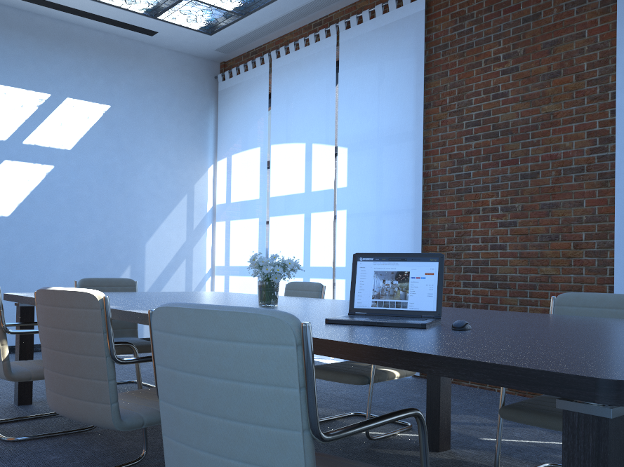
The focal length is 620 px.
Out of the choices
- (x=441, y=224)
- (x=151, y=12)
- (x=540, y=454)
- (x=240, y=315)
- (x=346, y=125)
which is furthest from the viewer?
(x=151, y=12)

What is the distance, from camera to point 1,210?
7.14 meters

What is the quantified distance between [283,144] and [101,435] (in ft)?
15.5

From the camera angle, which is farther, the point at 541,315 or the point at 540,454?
the point at 540,454

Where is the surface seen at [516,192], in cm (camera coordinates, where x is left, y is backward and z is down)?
(-173, -527, -35)

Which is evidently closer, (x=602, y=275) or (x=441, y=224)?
(x=602, y=275)

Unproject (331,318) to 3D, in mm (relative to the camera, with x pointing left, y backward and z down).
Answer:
(-75, -2354, 325)

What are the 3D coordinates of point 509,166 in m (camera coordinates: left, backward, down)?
(-1.69, -5.34, -0.57)

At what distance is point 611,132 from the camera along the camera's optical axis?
4.69 metres

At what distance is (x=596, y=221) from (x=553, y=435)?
68.3 inches

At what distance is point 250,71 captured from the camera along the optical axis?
8353 mm

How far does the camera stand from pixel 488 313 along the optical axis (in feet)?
10.3

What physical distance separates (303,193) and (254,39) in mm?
2271

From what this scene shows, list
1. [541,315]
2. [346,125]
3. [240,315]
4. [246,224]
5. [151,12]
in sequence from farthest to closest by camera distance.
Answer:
1. [246,224]
2. [151,12]
3. [346,125]
4. [541,315]
5. [240,315]

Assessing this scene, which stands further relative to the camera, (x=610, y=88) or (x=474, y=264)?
(x=474, y=264)

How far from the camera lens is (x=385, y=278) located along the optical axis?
258 centimetres

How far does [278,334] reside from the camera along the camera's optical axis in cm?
135

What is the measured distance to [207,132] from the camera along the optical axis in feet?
29.3

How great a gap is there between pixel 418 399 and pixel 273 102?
4434 millimetres

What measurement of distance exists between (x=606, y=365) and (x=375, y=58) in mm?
5602

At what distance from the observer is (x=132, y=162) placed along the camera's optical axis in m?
8.18

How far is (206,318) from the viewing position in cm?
147

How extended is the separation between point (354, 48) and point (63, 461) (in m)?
5.13
